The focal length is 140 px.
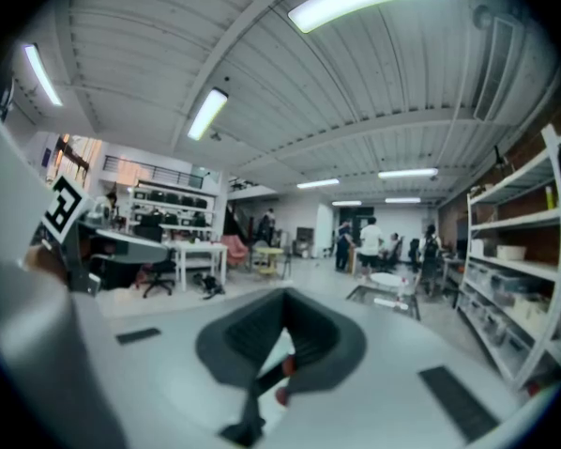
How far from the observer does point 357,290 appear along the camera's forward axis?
125.5 cm

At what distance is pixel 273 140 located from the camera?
8.458 ft

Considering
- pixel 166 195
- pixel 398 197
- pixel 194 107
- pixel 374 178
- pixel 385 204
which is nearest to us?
pixel 194 107

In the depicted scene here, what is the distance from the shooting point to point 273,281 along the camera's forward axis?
3095 millimetres

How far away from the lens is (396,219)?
538.1 cm

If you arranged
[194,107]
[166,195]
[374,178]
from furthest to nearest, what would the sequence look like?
[374,178]
[166,195]
[194,107]

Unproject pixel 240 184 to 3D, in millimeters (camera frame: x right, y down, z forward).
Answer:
(-2225, -2207, 7519)

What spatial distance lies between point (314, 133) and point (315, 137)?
73mm

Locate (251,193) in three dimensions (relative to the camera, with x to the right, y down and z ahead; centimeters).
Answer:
(-140.0, -148.3, 670.8)

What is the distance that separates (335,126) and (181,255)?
128.20 inches

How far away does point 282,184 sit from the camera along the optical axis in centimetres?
542.2

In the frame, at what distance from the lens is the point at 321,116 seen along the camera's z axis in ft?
5.73

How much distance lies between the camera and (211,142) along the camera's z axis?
2.70 m

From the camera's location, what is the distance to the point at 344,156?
110.77 inches

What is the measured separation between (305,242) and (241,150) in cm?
445.0

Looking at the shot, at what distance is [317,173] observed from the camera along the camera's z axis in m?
4.04

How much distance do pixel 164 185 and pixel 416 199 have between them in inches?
299.46

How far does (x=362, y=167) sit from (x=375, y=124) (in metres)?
1.86

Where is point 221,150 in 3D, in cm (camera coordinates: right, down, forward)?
(-145.8, -180.2, 309.5)

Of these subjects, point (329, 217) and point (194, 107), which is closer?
point (194, 107)

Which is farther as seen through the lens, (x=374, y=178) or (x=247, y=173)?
(x=247, y=173)

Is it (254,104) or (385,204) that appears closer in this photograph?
(254,104)

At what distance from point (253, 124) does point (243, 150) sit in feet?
3.47
